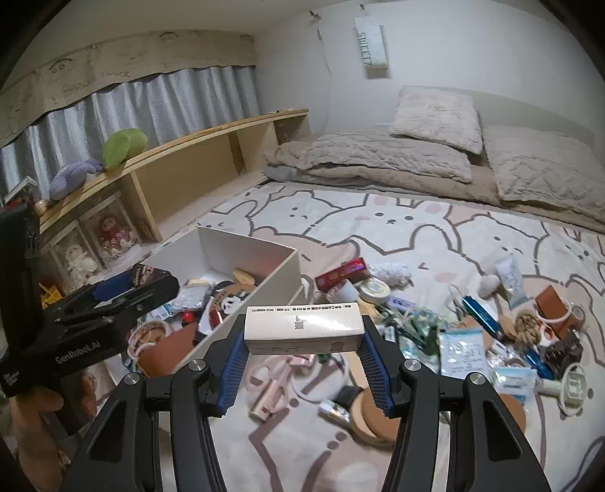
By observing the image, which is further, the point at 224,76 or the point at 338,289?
the point at 224,76

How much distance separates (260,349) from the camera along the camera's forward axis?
0.104 meters

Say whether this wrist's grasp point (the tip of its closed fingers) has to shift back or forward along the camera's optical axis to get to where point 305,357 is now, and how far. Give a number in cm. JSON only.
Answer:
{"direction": "forward", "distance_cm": 16.2}

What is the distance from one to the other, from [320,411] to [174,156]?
1044 millimetres

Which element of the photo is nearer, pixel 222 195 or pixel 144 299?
pixel 144 299

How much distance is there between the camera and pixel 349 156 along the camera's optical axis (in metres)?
0.793

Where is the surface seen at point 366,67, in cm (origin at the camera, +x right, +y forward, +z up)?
(31.5, 85.4, 98.0)

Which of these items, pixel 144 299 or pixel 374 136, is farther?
pixel 374 136

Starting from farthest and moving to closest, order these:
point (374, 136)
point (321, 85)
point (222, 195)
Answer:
point (321, 85)
point (222, 195)
point (374, 136)

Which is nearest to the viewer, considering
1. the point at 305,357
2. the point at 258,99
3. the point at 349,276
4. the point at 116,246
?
the point at 305,357

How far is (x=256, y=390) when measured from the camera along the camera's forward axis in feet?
0.924

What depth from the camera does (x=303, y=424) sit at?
23.4cm

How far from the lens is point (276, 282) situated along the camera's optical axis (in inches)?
12.48

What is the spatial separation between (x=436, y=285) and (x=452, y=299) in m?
0.045

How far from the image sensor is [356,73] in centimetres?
89.9

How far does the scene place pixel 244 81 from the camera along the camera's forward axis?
1075 millimetres

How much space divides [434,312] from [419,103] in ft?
2.860

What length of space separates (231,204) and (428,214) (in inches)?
26.44

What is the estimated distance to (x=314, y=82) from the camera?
1.035m

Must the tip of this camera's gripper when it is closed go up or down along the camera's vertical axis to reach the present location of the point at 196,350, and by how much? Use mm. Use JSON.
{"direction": "down", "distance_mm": 56}

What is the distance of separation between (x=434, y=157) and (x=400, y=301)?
2.035ft

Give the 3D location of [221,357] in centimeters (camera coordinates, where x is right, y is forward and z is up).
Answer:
(-3.2, 8.0, -3.7)

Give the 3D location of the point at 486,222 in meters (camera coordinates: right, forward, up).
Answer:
(0.504, 0.496, 0.105)

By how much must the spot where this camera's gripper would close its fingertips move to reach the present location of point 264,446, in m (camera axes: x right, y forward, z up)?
(-0.049, 0.081, -0.184)

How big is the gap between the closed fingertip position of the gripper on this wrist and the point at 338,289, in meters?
0.223

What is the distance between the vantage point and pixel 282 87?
3.708 ft

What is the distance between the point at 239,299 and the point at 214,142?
97.4cm
